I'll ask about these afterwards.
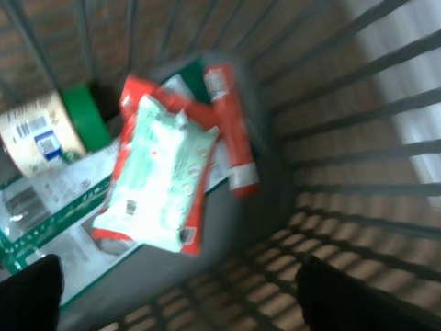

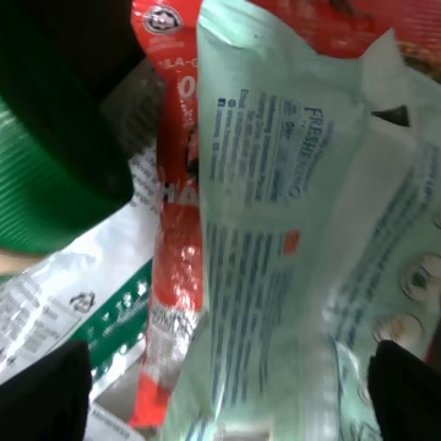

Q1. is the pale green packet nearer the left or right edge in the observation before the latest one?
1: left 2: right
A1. 1: left

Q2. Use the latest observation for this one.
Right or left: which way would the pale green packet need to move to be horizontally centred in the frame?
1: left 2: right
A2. 1: left

